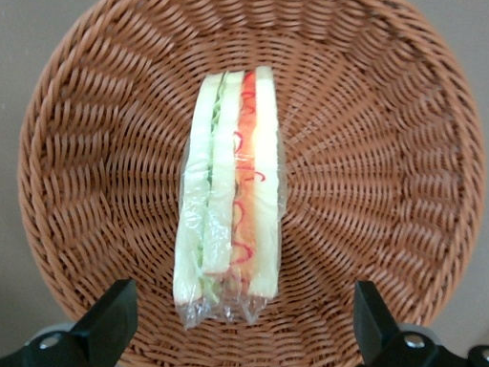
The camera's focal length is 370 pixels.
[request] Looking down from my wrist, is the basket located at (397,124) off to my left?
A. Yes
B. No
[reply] B. No
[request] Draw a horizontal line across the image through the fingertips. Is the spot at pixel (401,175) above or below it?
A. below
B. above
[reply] B. above
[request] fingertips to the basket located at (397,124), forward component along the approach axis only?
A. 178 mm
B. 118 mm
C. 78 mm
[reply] B. 118 mm
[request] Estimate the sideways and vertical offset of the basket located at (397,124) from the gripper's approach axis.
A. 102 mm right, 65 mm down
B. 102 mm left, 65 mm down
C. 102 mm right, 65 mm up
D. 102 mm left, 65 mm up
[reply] C. 102 mm right, 65 mm up
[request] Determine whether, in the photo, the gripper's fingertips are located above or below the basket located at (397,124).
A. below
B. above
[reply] A. below
